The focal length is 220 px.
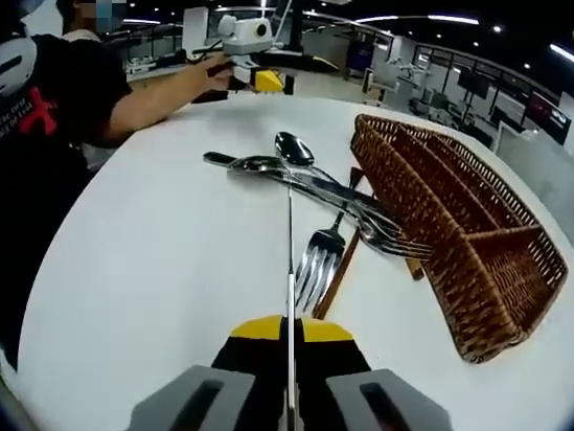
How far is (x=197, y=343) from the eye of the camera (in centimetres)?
11.7

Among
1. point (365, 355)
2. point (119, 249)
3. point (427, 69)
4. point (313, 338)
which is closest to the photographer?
point (313, 338)

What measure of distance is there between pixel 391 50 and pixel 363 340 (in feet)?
19.51

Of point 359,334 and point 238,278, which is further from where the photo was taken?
point 238,278

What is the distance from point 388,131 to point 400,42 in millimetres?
5701

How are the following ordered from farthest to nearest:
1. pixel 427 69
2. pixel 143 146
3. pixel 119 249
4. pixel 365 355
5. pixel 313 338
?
pixel 427 69 → pixel 143 146 → pixel 119 249 → pixel 365 355 → pixel 313 338

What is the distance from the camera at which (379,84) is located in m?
3.49

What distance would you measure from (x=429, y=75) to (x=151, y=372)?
6.04m

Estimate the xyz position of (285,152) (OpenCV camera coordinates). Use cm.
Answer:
(-0.1, -8.1, 27.4)

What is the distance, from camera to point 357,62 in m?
4.26

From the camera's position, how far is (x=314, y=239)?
16.7 cm

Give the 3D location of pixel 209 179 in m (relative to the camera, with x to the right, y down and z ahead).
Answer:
(-0.087, -0.041, 0.236)

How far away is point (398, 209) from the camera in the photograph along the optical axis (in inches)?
8.22

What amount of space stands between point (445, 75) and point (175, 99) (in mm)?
5669

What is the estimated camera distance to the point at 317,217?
207 mm

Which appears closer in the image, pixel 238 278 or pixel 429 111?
pixel 238 278

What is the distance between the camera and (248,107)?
1.477 ft

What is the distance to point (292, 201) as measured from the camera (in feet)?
0.72

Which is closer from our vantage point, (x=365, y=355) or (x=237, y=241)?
(x=365, y=355)

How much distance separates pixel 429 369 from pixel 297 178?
218 mm

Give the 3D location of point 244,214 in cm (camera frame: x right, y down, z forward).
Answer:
(-3.9, -0.1, 20.0)

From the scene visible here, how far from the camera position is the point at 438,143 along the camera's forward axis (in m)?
0.32

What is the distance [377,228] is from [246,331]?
14.7cm
